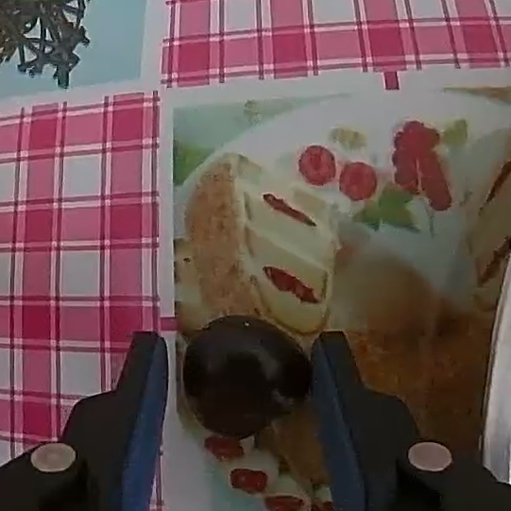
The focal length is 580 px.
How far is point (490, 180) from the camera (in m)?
0.134
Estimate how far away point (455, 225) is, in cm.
13.4
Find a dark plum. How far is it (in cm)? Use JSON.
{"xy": [247, 376], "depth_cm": 11.5}
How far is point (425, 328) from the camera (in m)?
0.130
